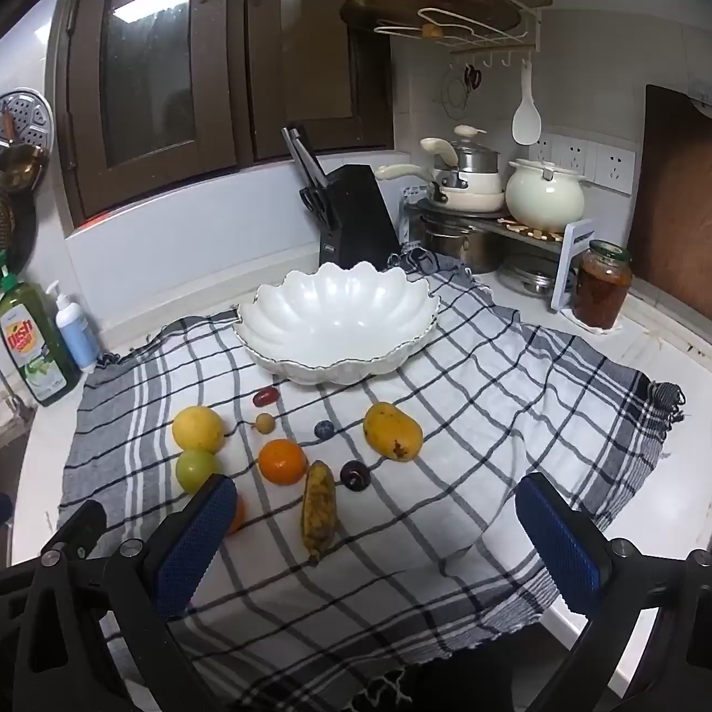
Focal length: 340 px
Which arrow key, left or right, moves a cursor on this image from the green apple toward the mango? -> right
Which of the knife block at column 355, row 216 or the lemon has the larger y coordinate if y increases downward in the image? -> the lemon
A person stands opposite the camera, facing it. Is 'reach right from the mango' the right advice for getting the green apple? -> yes
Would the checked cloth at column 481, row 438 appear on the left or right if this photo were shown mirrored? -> left
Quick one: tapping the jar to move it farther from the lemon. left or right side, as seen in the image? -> left
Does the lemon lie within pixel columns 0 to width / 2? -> yes
